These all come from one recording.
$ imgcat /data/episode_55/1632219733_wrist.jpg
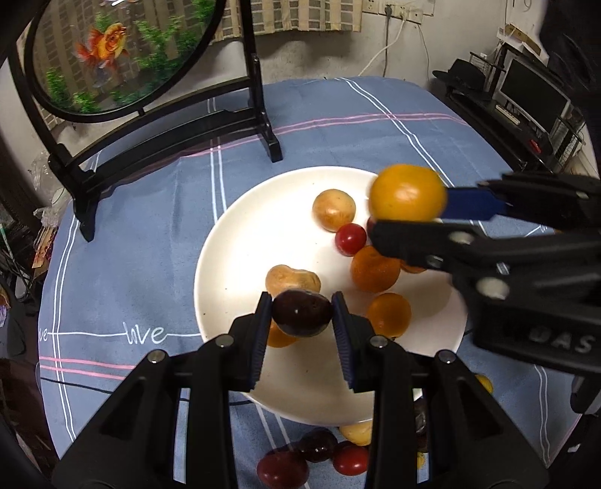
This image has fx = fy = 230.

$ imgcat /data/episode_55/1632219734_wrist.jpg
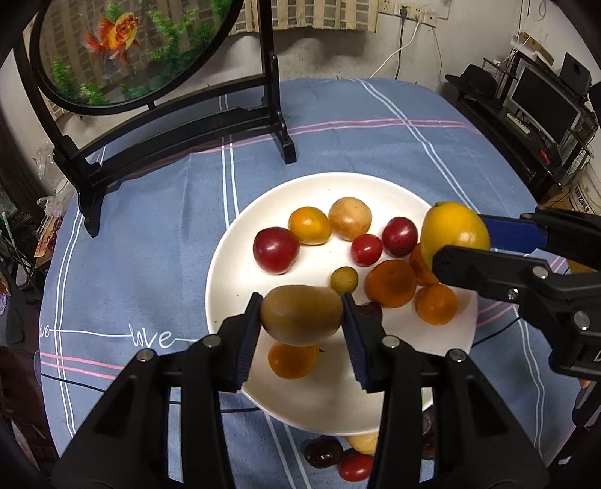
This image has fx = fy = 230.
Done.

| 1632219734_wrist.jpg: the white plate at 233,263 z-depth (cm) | 21.0 |
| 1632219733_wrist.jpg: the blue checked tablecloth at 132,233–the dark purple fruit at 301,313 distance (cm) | 27.6 |
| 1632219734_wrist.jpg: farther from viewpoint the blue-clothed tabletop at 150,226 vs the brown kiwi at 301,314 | blue-clothed tabletop |
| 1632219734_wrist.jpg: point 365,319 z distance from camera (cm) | 9.2 |
